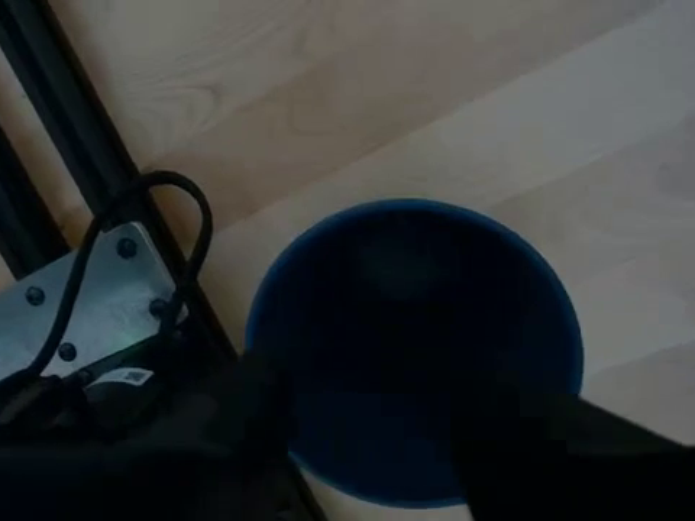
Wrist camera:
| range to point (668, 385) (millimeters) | 212 |
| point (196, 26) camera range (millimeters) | 196 |
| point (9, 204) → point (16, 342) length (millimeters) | 65 |
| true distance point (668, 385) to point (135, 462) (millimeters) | 239 |
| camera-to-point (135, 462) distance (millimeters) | 34 |
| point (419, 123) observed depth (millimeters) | 196 |
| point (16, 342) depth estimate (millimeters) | 212 |
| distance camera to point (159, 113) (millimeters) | 206 |
